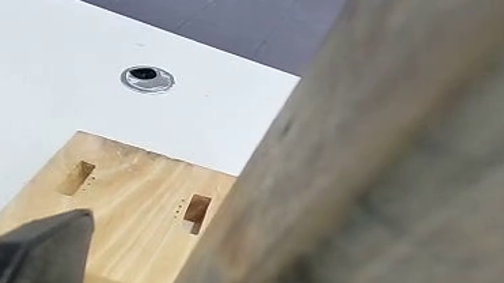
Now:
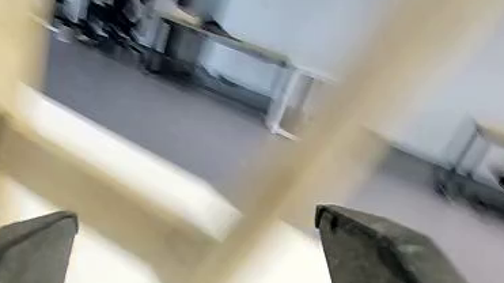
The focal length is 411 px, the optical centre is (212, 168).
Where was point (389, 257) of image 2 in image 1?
on the gripper
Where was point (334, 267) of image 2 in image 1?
on the gripper
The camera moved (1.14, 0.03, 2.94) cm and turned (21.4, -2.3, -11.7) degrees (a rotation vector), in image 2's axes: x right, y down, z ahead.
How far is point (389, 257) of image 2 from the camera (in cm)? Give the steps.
In image 1: it moves with the camera, so can't triangulate
Depth ≈ 7.0 cm
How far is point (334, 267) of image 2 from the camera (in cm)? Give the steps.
In image 1: it moves with the camera, so can't triangulate
Depth ≈ 9.0 cm
